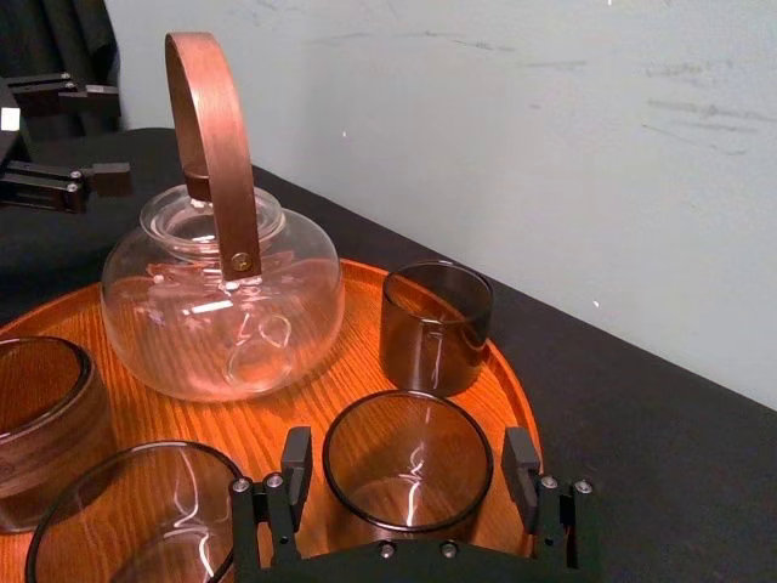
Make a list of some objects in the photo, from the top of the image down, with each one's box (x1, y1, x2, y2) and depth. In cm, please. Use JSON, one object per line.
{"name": "glass teapot", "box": [102, 33, 344, 401], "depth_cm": 24.3}
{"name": "round wooden tray", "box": [0, 260, 539, 583], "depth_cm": 25.9}
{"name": "brown glass cup", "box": [380, 261, 493, 396], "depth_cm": 31.9}
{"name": "brown glass cup", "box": [0, 336, 115, 533], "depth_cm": 18.9}
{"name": "brown glass cup", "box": [323, 390, 493, 550], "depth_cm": 22.1}
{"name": "brown glass cup", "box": [25, 441, 240, 583], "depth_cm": 20.4}

